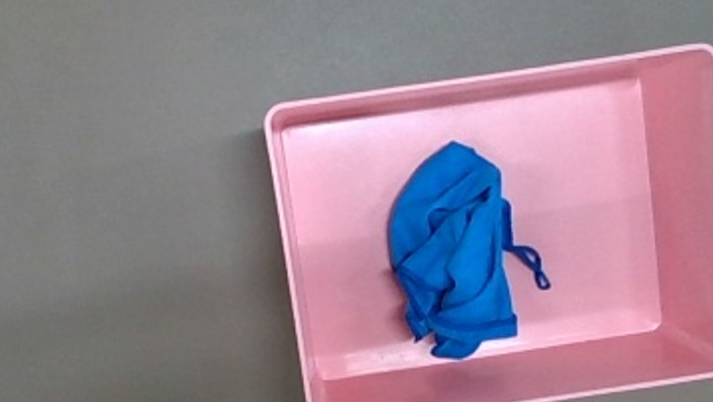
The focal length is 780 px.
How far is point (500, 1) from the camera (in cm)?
61.0
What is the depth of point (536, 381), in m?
0.603
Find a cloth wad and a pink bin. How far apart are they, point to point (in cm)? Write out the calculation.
Cloth wad: pixel (456, 251), depth ≈ 59.8 cm
Pink bin: pixel (696, 215), depth ≈ 58.6 cm
Gap across the image ≈ 18.3 cm
Depth gap = 59.8 − 58.6 = 1.2 cm
Total distance = √(gap across the image² + depth gap²) = √(18.3² + 1.2²) = 18.3 cm
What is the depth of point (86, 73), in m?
0.611
